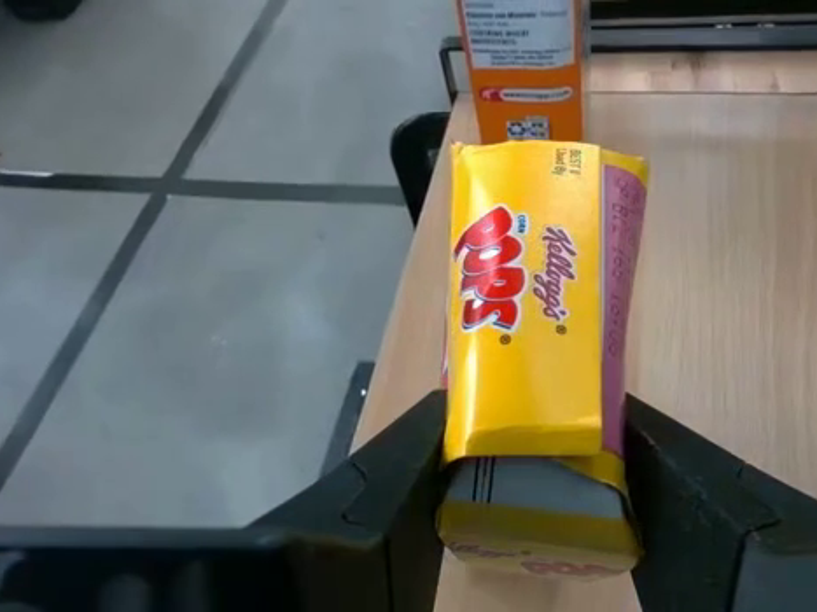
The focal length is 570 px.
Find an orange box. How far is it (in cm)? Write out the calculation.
Position in the image: (523, 34)
Opposite edges: (469, 71), (583, 71)
Span in pixels = 583 - 469 = 114 px
Real span ~ 4.1 cm
Depth = focal length * real span / span in pixels = 570 * 4.1 / 114 = 20.5 cm
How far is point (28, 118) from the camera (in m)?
2.193
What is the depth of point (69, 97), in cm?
222.8
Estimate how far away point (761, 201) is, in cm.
25.3
